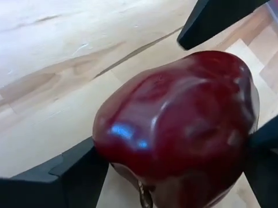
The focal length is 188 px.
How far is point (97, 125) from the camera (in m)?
0.077
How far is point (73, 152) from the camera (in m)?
0.076
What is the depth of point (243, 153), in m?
0.078
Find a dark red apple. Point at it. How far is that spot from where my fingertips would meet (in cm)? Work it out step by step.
Where the fingertips would meet: pixel (174, 138), depth ≈ 11.0 cm
Dark red apple: pixel (173, 127), depth ≈ 6.6 cm
Forward = object depth − fingertip depth = 6.6 − 11.0 = -4.4 cm
Right of the fingertips ≈ -0.4 cm
Down from the fingertips ≈ -1.1 cm
Straight-line distance = √(forward² + right² + down²) = √((-4.4)² + (-0.4)² + (-1.1)²) = 4.6 cm
